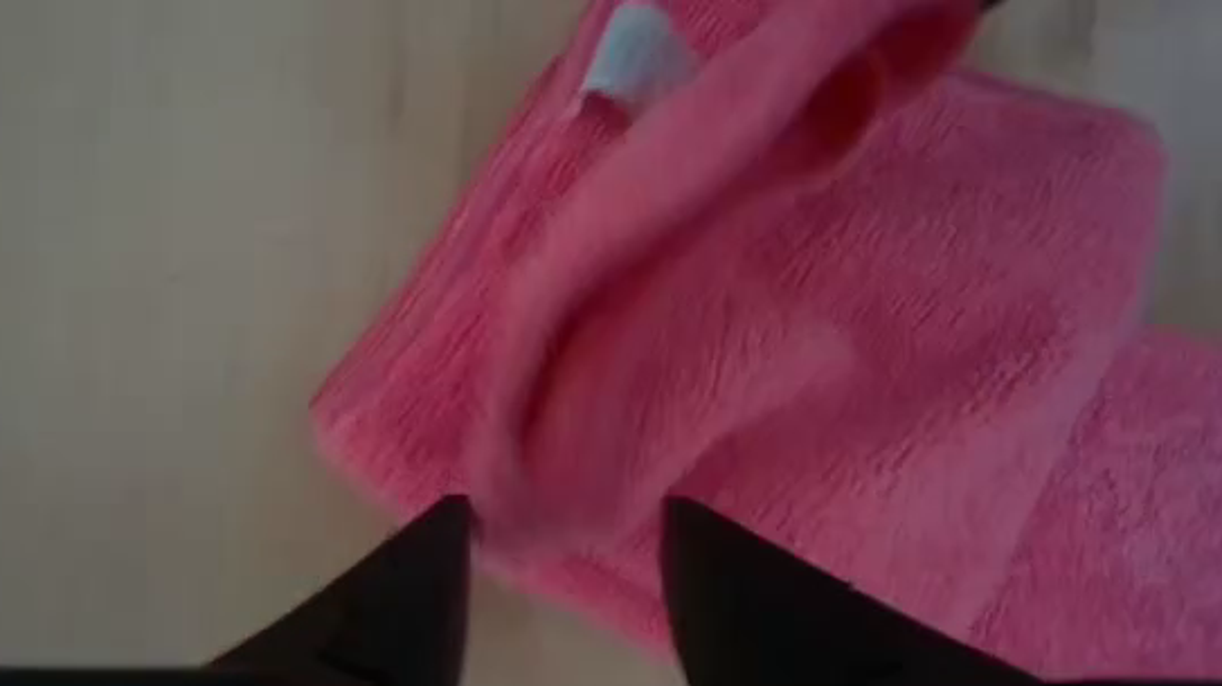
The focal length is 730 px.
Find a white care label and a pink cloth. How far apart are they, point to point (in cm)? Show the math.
White care label: pixel (644, 59), depth ≈ 14.0 cm
Pink cloth: pixel (764, 304), depth ≈ 14.5 cm
Difference across the image ≈ 5.3 cm
Depth difference = 14.5 - 14.0 = 0.5 cm
Straight-line distance = √(difference across the image² + depth difference²) = √(5.3² + 0.5²) = 5.3 cm
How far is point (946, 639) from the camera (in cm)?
6.5
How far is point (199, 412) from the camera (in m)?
0.13
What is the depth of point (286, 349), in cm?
13.2
